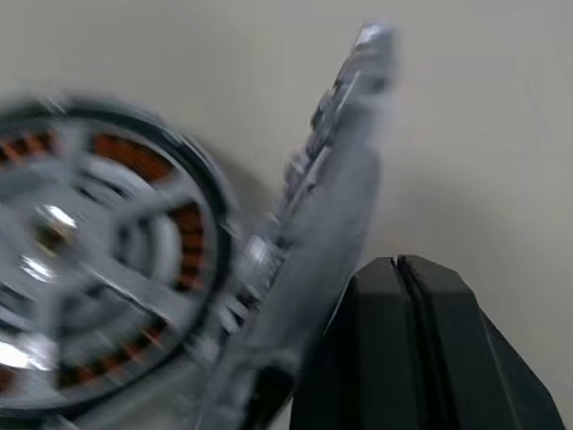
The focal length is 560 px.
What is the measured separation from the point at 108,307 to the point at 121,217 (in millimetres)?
24

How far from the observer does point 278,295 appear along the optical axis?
0.246ft

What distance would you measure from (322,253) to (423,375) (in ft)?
0.079

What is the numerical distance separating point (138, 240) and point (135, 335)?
0.025m

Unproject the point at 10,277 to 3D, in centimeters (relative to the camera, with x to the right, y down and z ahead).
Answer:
(-6.8, 1.5, 14.2)

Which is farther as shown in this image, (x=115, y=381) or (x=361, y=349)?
(x=115, y=381)

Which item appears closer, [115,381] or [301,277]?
[301,277]

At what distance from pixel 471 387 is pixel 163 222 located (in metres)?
0.110

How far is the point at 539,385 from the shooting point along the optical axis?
0.204 ft

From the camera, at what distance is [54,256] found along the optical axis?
14.5 cm

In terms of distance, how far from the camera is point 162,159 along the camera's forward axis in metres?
0.159

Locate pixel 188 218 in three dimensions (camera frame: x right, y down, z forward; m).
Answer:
(-0.026, 0.001, 0.156)

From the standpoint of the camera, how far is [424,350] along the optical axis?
65 mm

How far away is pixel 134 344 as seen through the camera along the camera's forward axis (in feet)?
0.464

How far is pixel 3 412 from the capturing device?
132mm

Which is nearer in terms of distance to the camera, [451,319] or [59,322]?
[451,319]

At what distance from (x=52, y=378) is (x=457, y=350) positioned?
0.107 m

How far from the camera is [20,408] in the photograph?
0.434 ft

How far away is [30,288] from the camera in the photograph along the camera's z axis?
0.463 ft

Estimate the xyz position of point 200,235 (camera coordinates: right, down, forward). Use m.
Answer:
(-0.023, 0.006, 0.155)
